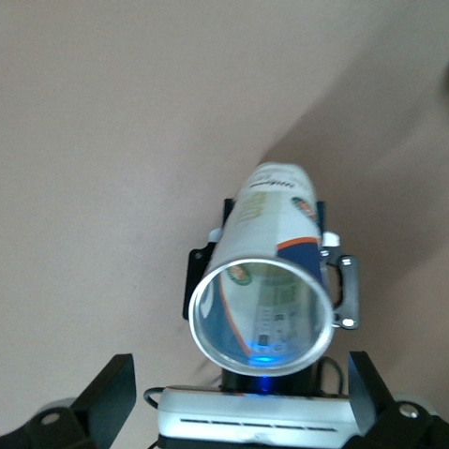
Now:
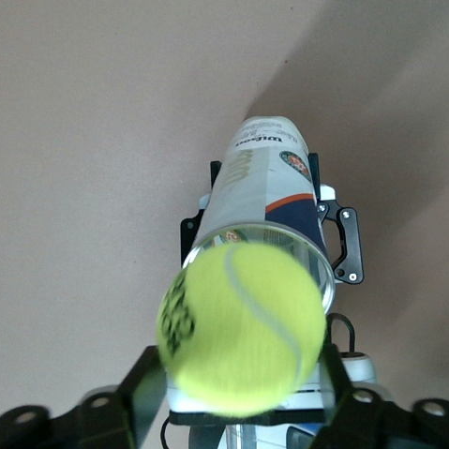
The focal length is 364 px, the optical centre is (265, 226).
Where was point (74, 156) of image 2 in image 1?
[94, 179]
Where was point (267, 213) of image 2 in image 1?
[277, 250]
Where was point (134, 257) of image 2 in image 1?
[135, 282]
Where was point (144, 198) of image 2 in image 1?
[154, 226]
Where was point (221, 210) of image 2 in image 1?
[234, 244]
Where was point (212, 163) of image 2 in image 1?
[226, 200]
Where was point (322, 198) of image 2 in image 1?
[326, 244]
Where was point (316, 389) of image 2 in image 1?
[306, 426]
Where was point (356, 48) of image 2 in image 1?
[368, 111]
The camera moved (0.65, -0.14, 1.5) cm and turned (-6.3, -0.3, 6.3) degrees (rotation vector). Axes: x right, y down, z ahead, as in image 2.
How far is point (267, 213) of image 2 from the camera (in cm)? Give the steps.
Same point in image 1: (277, 250)
Lens distortion: small
Corrected for the turn = (277, 250) rotated by (6.3, 0.3, -6.3) degrees = (279, 208)
Shift in x = 279 - 267 = 12 px
Pixels from centre = 279 - 265 = 14 px
Depth = (focal length · move right - pixels from centre · move ahead) / shift = (364 · 0.65 - 14 · 1.5) / 12 = (236.6 - 21) / 12 = 215.6 / 12 = 18.0 cm
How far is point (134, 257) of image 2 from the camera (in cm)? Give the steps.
Same point in image 1: (135, 282)
Lens distortion: small
Corrected for the turn = (135, 282) rotated by (6.3, 0.3, -6.3) degrees = (143, 255)
Shift in x = 143 - 134 = 9 px, too small to triangulate
Depth ≈ 43.1 cm
